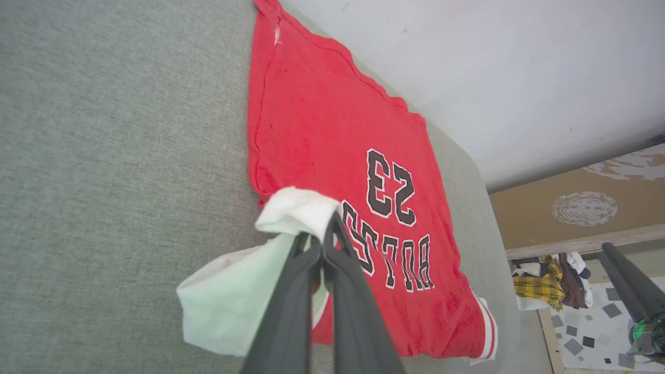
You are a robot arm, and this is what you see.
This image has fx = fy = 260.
| far object the cardboard panel at (582, 207) vs pixel (351, 208) | cardboard panel at (582, 207) |
| lens-to-pixel (295, 303) distance (cm) | 6 |
| farther from lens, pixel (76, 232) or pixel (536, 92) | pixel (536, 92) |
| pixel (342, 189) camera range (cm) | 24 |
| pixel (150, 228) distance from lens (cm) | 14 |
| pixel (554, 241) distance from viewpoint (cm) | 91 |
